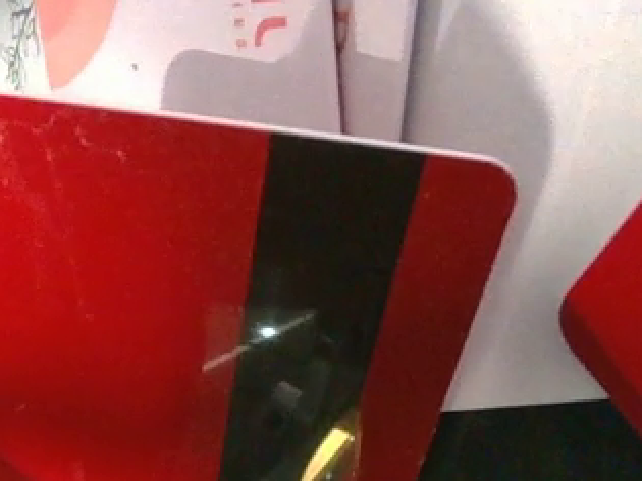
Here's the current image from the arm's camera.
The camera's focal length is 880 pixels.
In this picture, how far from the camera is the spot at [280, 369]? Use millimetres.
Depth: 76 millimetres.

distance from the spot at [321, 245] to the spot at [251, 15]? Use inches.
Roughly 0.9 inches in a straight line.

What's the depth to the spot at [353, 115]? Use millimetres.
About 74 millimetres from the camera.

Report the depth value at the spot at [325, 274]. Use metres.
About 0.071 metres from the camera.

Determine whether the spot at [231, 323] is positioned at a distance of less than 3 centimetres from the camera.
nope

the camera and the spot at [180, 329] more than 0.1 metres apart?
nope

